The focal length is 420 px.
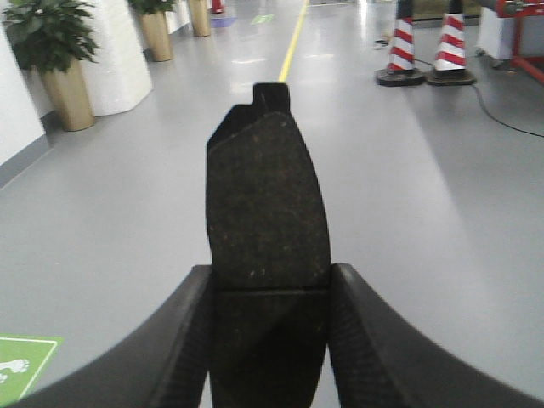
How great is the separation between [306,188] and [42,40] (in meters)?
3.141

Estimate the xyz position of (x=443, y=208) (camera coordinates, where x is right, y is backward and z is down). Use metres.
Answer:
(0.788, -1.932, 0.085)

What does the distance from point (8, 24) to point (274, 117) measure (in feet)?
10.741

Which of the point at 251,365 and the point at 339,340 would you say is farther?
the point at 251,365

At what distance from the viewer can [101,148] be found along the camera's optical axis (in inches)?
114.27

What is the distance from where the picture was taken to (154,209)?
7.062 ft

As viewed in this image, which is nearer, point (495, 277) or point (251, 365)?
point (251, 365)

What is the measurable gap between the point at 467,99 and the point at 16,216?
9.912 ft

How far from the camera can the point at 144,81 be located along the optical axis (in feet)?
12.424

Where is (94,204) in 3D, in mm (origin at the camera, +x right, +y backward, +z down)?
(-946, -2264, 76)

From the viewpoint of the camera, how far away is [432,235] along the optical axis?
1773mm

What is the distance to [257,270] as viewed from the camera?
128 mm

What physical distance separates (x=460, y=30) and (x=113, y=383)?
3.786 m

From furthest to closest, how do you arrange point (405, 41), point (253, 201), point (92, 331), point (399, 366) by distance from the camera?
1. point (405, 41)
2. point (92, 331)
3. point (253, 201)
4. point (399, 366)

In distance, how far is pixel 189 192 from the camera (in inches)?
89.26

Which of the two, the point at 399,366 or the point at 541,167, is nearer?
the point at 399,366

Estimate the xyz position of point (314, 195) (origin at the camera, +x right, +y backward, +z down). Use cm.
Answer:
(1.4, -13.3, 0.2)

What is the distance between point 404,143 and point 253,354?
2.575 meters

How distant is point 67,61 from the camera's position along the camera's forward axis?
284.1cm

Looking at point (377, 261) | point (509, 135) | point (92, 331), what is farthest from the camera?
point (509, 135)

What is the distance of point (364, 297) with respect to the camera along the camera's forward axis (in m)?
0.104

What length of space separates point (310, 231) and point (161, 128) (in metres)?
3.115

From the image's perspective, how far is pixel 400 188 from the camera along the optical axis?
2.122 meters
